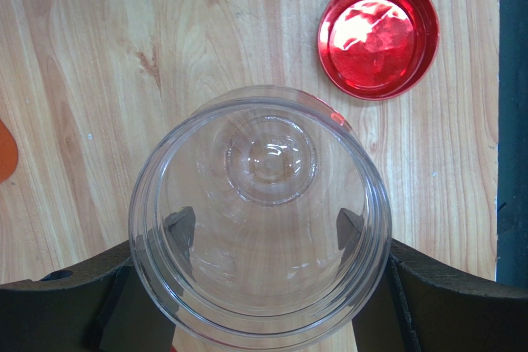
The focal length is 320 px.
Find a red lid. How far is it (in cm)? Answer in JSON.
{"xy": [379, 33], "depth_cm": 17.9}
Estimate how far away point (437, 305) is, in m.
0.062
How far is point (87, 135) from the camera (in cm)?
20.2
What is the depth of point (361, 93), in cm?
18.4
